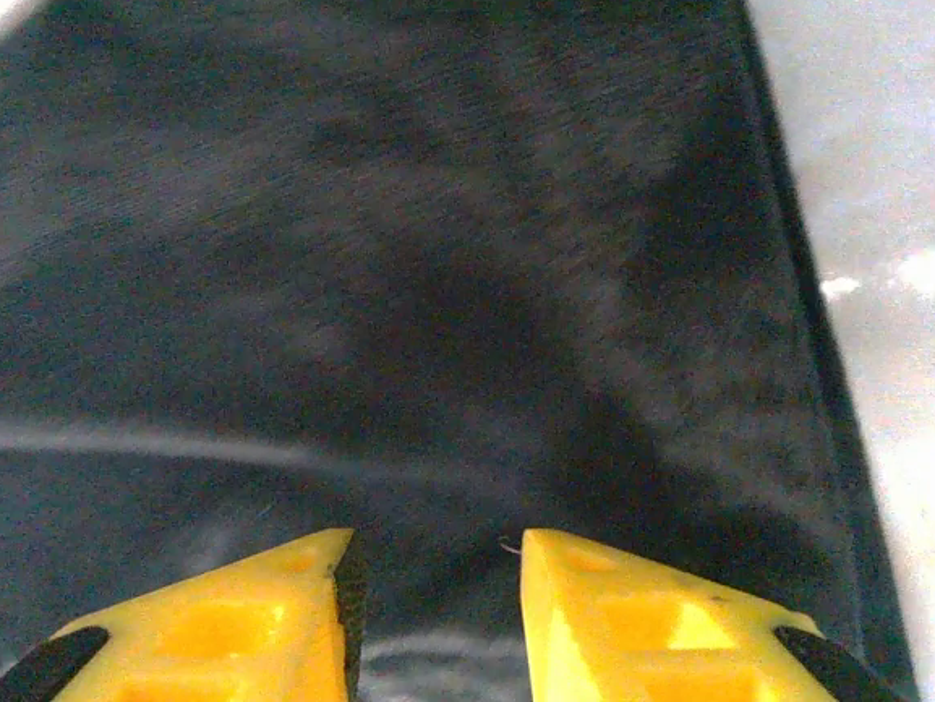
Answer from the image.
i need the depth for the flat black t-shirt located at (407, 248)
No need to be exact. Tell me briefly.
Roughly 4 inches.
